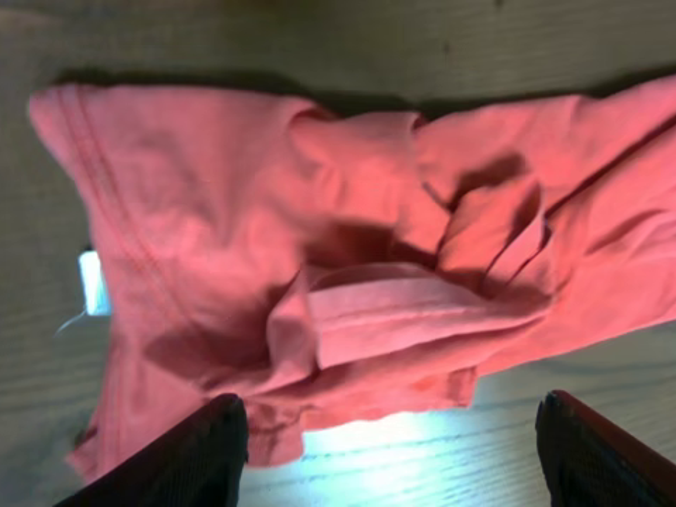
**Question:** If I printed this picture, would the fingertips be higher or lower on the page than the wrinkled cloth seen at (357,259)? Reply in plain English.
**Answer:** In the picture, the fingertips appear lower than the wrinkled cloth seen at (357,259).

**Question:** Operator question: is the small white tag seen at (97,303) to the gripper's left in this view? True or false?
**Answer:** True

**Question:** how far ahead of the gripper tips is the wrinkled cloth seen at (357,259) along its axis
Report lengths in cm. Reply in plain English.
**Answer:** Roughly 14.5 centimetres ahead of the tips.

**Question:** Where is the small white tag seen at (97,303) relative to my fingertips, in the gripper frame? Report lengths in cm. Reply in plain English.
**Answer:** Shift 14.8 centimetres to the left, 5.0 centimetres down and 12.2 centimetres forward.

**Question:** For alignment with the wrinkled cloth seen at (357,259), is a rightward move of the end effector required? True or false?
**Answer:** False

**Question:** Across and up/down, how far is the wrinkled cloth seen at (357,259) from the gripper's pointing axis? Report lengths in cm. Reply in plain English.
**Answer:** Aligning the claw with the wrinkled cloth seen at (357,259) in the gripper's frame takes 1.9 centimetres to the left and 3.7 centimetres down.

